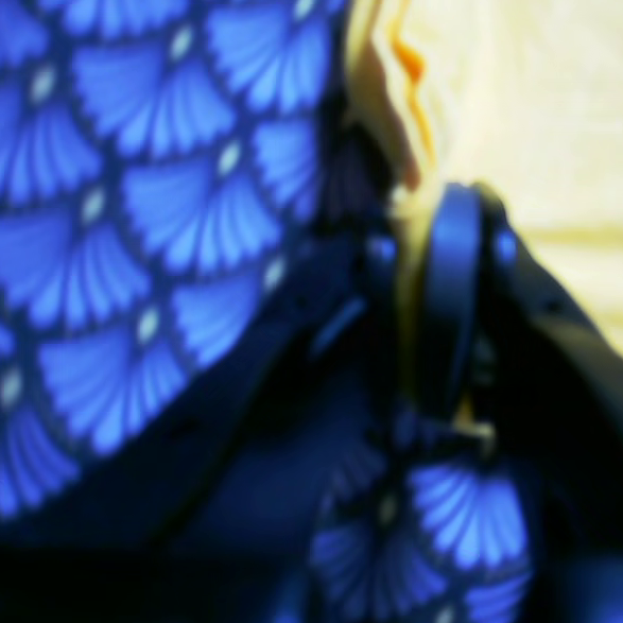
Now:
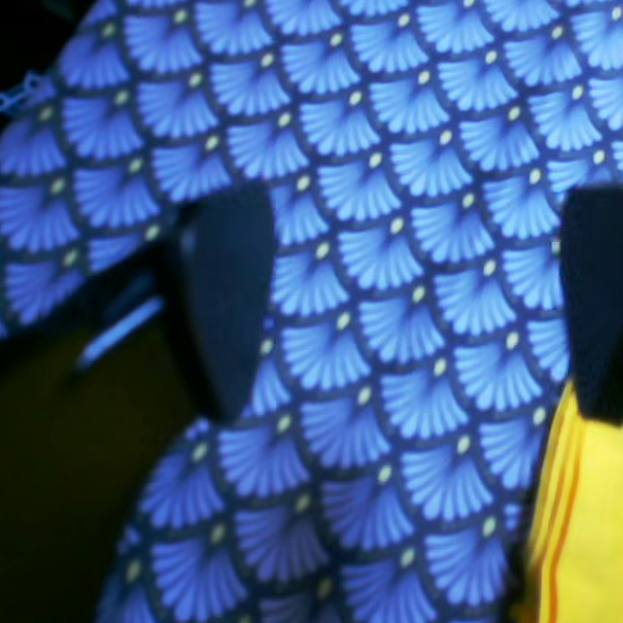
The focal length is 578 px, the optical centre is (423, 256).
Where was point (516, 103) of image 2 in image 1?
out of view
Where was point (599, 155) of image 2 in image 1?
out of view
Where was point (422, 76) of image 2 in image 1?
out of view
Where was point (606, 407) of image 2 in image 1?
on the gripper
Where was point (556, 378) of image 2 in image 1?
out of view
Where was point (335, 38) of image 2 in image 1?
out of view
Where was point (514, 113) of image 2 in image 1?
out of view
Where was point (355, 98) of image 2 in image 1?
out of view
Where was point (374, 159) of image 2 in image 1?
out of view
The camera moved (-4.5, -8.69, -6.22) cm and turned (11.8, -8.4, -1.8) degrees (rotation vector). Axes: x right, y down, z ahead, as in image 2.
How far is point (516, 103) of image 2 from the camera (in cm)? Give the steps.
In image 1: out of view, so can't triangulate
Estimated depth ≈ 22.6 cm
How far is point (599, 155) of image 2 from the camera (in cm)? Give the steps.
In image 1: out of view, so can't triangulate
Estimated depth ≈ 22.3 cm
